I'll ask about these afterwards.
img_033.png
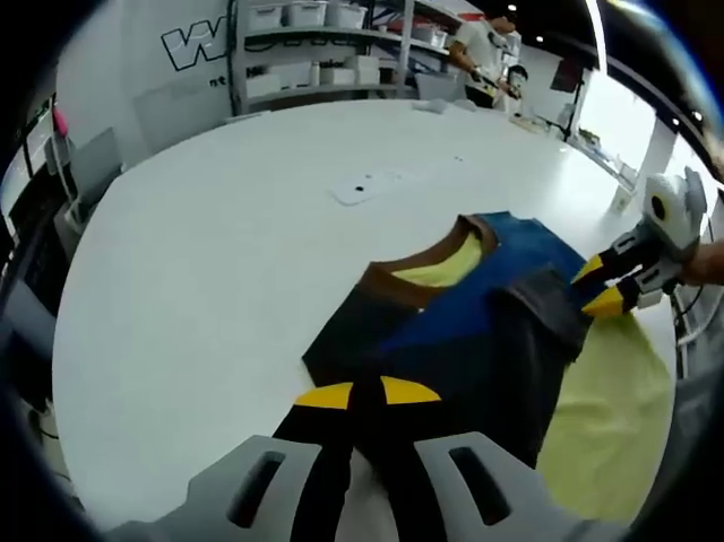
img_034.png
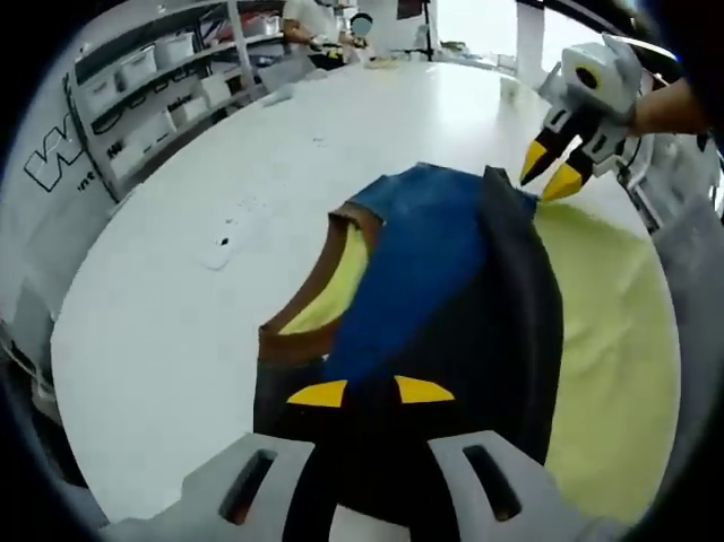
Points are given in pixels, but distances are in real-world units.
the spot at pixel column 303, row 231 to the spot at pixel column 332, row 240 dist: 3.7 centimetres
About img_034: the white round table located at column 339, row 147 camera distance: 31.4 centimetres
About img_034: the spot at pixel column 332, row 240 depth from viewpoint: 20.0 centimetres
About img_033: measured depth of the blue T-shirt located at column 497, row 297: 16.8 centimetres
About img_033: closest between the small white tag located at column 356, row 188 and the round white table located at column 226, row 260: the round white table
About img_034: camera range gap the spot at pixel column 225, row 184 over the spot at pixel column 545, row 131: 14.1 centimetres
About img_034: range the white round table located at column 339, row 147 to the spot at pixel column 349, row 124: 10.2 centimetres
